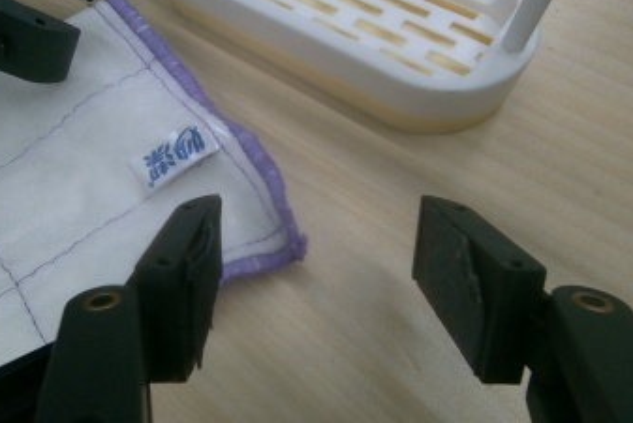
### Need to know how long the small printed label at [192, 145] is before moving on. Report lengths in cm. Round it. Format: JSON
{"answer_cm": 3}

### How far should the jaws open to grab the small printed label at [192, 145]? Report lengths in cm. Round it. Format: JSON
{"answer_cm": 1}

